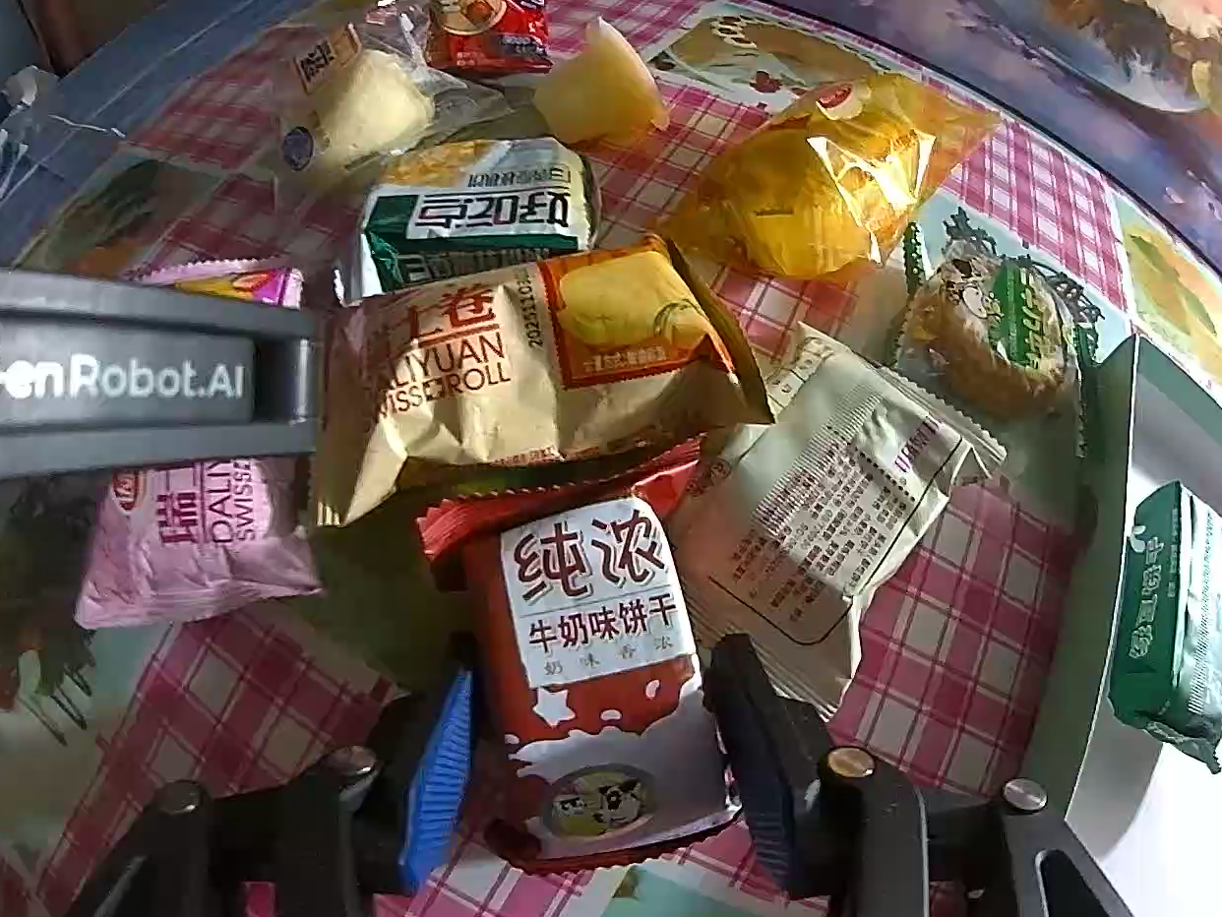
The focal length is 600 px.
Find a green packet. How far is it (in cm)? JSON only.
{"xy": [460, 209], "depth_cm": 14.4}
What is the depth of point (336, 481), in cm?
11.2
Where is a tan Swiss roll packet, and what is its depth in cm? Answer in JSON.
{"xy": [585, 355], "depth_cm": 12.0}
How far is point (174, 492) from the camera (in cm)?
10.5
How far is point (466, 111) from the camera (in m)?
0.165
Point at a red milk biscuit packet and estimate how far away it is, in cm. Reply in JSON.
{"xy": [487, 8], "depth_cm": 18.9}
